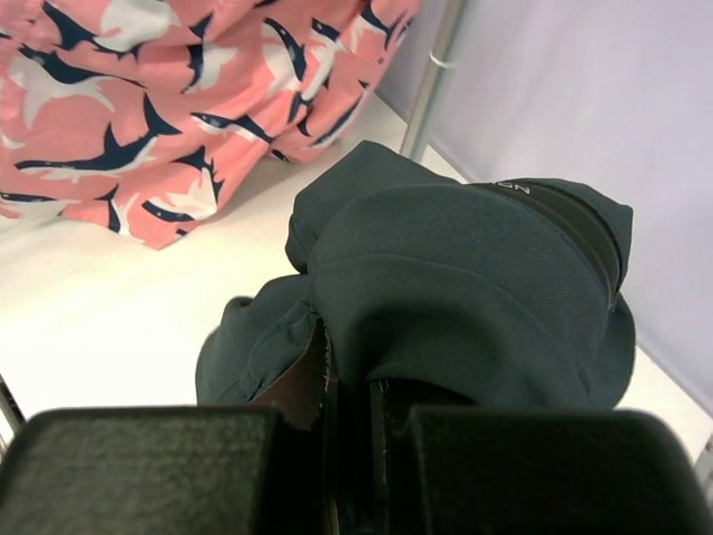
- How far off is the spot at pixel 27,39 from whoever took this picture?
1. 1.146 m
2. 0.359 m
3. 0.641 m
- 2
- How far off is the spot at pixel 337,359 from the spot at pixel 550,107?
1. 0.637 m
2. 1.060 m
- 1
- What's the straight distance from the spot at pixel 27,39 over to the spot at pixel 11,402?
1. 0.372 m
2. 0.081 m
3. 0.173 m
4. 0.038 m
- 1
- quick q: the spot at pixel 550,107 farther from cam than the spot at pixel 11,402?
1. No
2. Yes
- 2
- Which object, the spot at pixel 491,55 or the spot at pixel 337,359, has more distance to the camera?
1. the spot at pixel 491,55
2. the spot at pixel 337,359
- 1
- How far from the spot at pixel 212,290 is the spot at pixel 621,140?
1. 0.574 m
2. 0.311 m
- 1
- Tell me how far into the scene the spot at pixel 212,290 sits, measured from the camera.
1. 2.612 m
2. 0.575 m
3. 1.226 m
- 2
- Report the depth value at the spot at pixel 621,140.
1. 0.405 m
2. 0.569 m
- 2
